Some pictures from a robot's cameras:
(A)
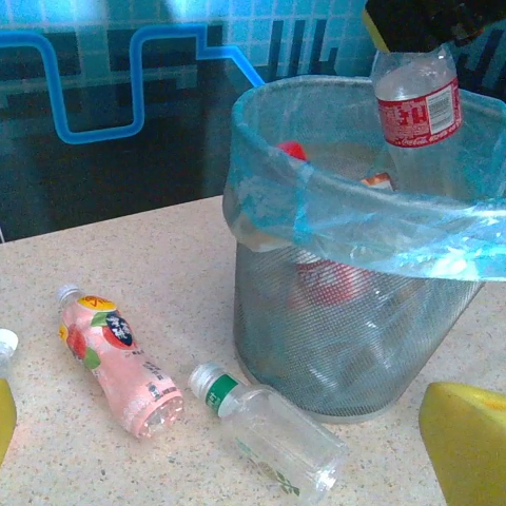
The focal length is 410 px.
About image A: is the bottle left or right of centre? Left.
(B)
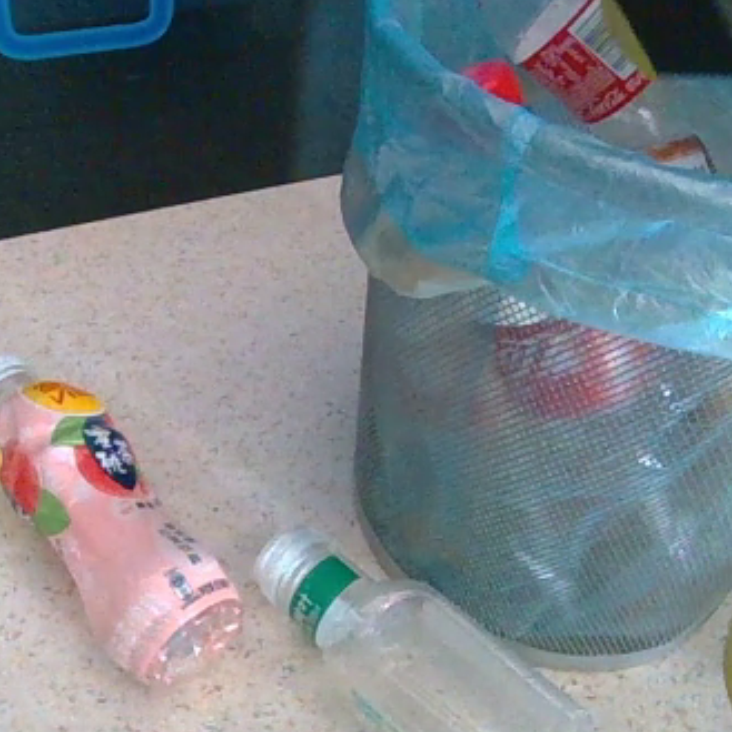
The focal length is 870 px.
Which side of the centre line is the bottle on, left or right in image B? Left.
